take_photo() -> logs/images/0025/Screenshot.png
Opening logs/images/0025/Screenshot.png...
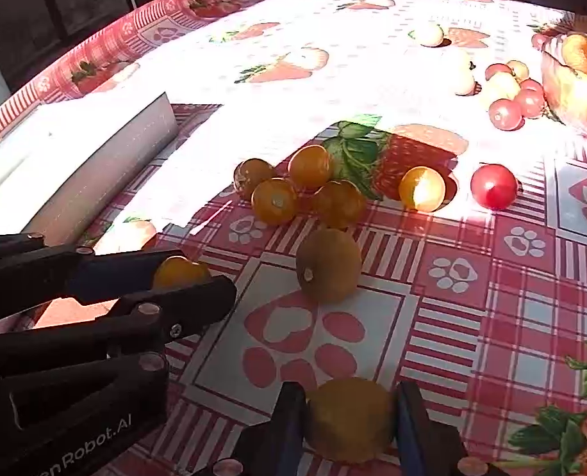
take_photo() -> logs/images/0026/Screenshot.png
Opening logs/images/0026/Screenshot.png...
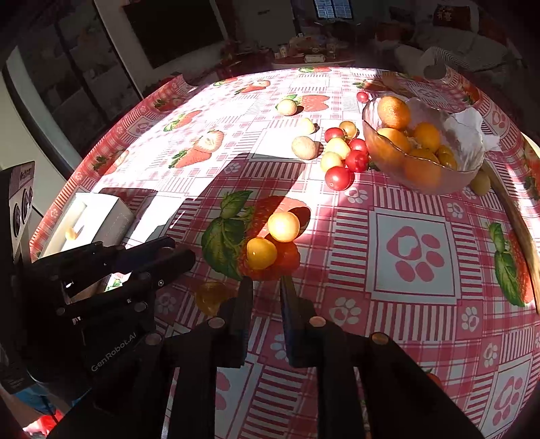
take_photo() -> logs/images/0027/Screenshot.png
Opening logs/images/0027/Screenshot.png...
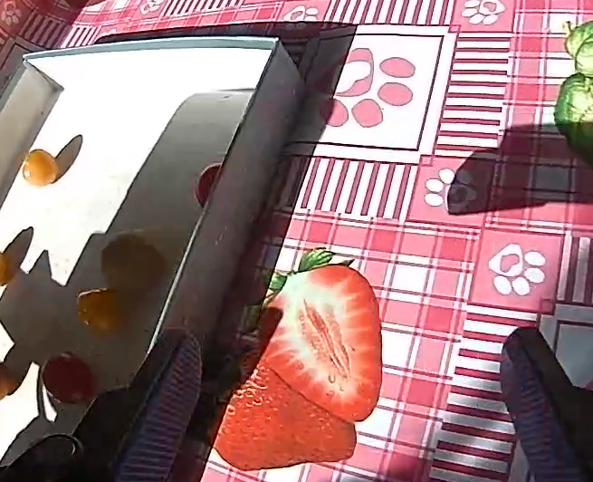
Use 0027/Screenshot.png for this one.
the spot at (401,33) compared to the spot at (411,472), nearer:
the spot at (411,472)
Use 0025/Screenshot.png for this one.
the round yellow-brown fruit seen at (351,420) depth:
10 cm
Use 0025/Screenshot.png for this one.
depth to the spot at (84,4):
148 cm
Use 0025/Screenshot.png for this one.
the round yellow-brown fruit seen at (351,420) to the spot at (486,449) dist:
5 cm
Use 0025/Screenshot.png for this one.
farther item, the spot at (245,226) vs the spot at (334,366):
the spot at (245,226)
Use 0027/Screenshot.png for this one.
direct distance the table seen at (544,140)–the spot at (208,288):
14 cm
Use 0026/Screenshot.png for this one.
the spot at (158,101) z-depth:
44 cm
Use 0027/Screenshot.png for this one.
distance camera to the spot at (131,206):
26 cm
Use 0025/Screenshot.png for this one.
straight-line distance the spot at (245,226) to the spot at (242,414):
9 cm
